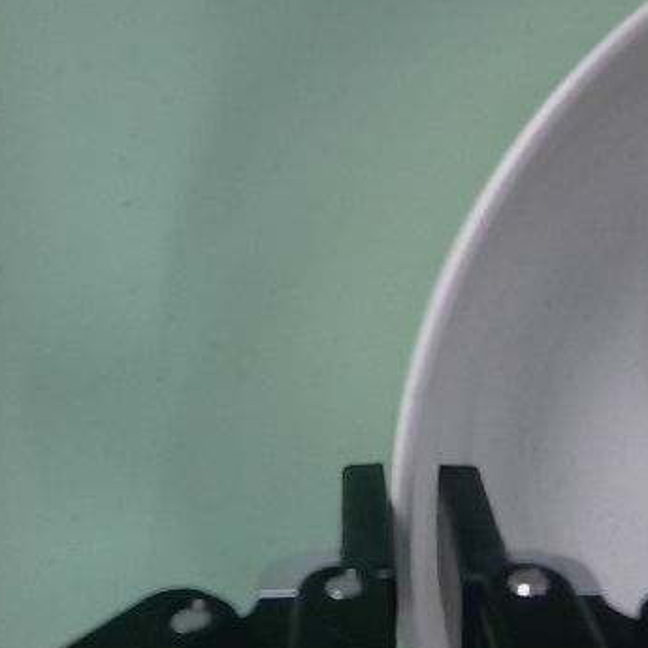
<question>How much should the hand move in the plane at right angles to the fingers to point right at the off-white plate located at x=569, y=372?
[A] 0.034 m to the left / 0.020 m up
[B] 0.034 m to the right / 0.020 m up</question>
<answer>B</answer>
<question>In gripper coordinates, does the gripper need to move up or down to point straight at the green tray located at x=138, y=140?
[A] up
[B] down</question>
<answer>A</answer>
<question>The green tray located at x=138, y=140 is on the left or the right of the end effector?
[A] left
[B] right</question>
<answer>A</answer>
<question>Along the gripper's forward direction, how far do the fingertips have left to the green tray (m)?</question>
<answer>0.007 m</answer>
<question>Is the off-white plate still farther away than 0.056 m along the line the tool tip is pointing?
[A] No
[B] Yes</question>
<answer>A</answer>
